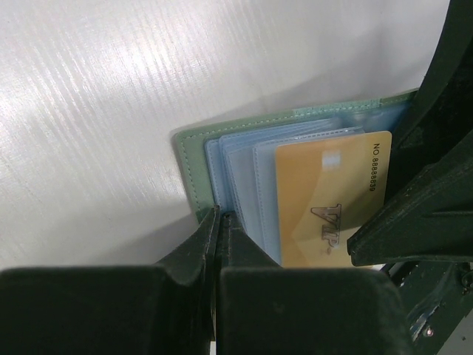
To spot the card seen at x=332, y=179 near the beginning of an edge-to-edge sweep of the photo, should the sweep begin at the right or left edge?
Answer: right
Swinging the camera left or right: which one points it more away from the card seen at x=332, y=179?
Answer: left
